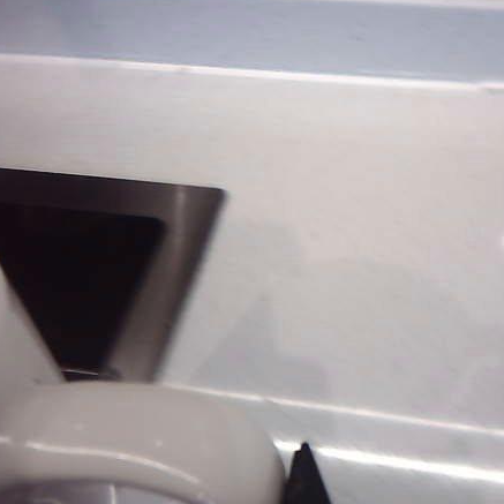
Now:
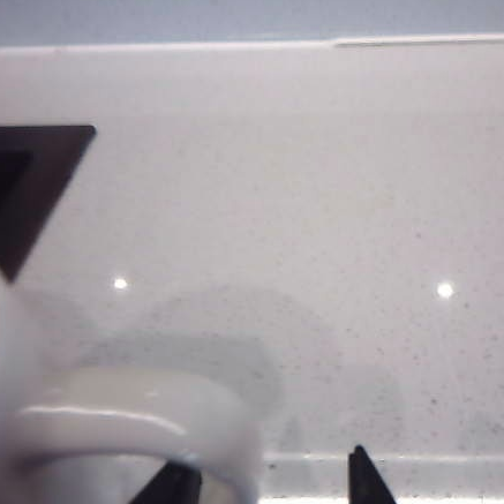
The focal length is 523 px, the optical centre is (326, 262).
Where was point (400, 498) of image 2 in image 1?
out of view
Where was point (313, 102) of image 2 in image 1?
[456, 170]
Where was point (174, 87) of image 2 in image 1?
[304, 133]
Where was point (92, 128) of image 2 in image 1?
[222, 191]
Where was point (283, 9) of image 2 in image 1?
[430, 48]
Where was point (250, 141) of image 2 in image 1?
[388, 223]
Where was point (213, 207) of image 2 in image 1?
[351, 315]
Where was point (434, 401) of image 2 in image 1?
out of view
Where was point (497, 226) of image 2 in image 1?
out of view
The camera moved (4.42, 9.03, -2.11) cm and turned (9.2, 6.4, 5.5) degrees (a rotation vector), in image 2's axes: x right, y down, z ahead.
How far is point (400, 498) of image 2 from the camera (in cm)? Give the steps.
In image 1: out of view, so can't triangulate
Depth by eye ≈ 15.9 cm
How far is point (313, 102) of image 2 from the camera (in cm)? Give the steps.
In image 1: (456, 170)
Lens distortion: small
Without the rotation = (456, 170) rotated by (-9.2, -6.4, -5.5) degrees = (389, 247)
Disparity in y = 247 - 102 = 145 px
Pixels from centre = 247 - 262 = -15 px
Depth = (focal length · move down - pixels from centre · move ahead) / disparity = (523 · 9.03 - (-15) · (-2.11)) / 145 = (4722.69 - 31.65) / 145 = 4691.04 / 145 = 32.4 cm
